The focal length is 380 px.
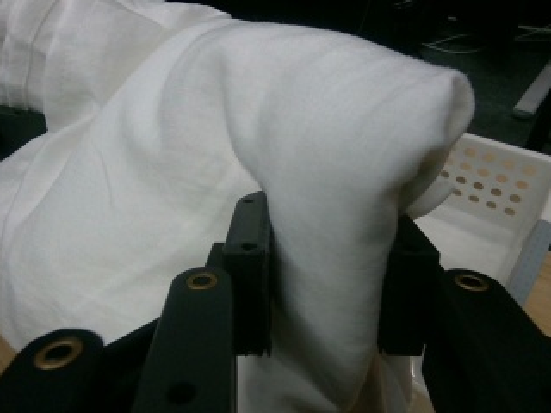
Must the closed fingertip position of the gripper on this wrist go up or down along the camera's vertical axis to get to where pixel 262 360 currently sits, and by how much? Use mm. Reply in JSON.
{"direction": "down", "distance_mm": 30}

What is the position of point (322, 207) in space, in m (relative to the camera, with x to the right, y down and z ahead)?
(0.009, 0.000, 0.075)

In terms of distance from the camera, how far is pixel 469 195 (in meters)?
0.34

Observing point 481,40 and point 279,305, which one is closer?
point 279,305

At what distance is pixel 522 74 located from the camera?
154.6 cm

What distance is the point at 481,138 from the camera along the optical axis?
1.002 feet

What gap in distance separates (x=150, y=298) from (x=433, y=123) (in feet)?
0.25

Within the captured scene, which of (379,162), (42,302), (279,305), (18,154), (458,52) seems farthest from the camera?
(458,52)

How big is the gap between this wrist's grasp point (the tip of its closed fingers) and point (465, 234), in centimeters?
27.9

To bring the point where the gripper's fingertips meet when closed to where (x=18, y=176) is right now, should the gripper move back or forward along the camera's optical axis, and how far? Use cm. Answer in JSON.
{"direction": "forward", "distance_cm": 4.4}

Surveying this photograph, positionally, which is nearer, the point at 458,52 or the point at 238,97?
the point at 238,97

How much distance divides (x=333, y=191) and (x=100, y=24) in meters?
0.13

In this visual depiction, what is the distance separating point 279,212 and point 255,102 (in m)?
0.03

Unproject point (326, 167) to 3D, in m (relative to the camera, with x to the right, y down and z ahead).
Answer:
(0.010, -0.007, 0.073)

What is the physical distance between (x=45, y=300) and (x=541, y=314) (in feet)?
1.06

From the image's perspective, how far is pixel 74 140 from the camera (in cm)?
15.3

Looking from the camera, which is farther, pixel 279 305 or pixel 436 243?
pixel 436 243

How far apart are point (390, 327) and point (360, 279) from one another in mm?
13

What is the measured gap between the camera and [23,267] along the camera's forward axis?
120 millimetres

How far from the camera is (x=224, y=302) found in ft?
0.20

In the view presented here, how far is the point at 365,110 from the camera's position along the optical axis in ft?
0.22

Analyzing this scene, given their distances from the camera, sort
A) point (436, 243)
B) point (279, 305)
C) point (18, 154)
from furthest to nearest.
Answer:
point (436, 243) > point (18, 154) > point (279, 305)

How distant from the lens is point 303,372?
0.09m

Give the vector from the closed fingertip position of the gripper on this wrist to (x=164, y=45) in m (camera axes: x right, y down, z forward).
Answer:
(-0.046, -0.060, 0.013)

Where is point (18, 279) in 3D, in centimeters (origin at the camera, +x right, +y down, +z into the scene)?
(-8.3, 2.4, 12.0)

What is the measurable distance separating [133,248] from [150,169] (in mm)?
23

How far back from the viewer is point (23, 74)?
6.00 inches
